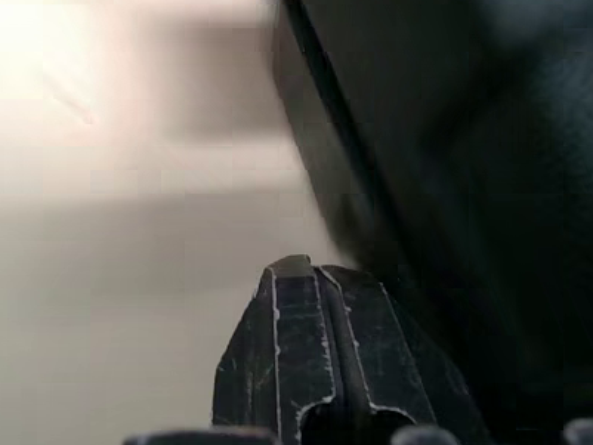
the depth at the surface at (320,58)? Round it. Tell me briefly.
Answer:
Looks like 10 cm.
The surface at (281,401) is how far from the camera? Round it. Answer in a sentence.
Answer:
I'd estimate 6 cm.
quick check: the surface at (401,192) or the surface at (256,150) closer to cam? Answer in a sentence.
Answer:
The surface at (401,192) is closer.
Along the viewing direction, how far away is the surface at (484,253)? Round it. Tell me briefly.
Answer:
Roughly 7 cm from the viewpoint.
